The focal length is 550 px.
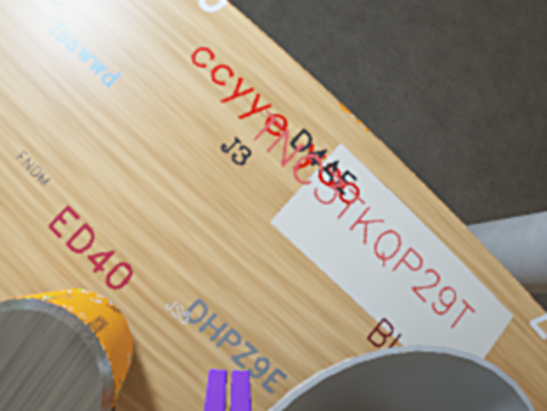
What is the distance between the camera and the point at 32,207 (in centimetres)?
30.7

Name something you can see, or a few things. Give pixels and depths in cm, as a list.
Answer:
- can [41,373]: 18.6 cm

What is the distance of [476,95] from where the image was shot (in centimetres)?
121.3

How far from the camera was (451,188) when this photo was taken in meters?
1.172

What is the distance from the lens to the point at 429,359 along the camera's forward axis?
0.287 m

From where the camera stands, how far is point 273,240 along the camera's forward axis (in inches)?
13.08

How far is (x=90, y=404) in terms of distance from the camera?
0.188 metres
